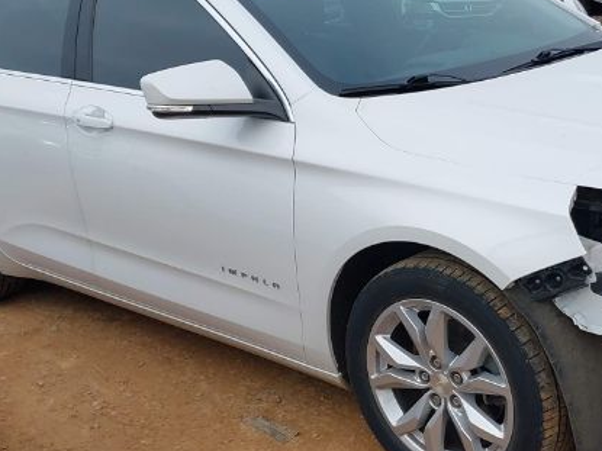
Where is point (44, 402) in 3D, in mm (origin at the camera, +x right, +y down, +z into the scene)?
(-1061, 740, 4368)

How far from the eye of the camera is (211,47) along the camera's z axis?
369 cm

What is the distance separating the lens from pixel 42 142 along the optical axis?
14.3ft

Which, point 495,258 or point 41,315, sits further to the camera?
point 41,315

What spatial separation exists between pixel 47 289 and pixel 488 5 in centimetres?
289

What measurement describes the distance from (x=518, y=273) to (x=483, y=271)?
0.40ft

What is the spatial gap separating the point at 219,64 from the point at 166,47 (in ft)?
1.87

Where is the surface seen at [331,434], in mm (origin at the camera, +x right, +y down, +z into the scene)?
(110, 766, 3722)

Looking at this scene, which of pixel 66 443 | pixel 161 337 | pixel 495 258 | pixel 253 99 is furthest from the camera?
pixel 161 337

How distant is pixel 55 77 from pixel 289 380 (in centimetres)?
156

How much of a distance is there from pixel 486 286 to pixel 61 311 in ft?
10.0

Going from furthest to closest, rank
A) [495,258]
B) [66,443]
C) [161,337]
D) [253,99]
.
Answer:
[161,337] > [66,443] > [253,99] > [495,258]

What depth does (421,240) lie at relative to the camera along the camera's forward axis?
2.93m

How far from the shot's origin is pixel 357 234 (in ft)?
10.2

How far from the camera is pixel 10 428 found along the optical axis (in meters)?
4.17

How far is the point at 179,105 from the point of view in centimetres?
327

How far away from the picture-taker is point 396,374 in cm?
315

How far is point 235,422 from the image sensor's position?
12.9ft

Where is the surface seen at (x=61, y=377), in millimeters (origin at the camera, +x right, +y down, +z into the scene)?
(-1033, 667, 4564)

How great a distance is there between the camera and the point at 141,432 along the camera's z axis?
13.0 feet

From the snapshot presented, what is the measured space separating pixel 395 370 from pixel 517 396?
0.47 meters

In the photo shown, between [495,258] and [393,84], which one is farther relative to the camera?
[393,84]

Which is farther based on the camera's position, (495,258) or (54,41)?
(54,41)
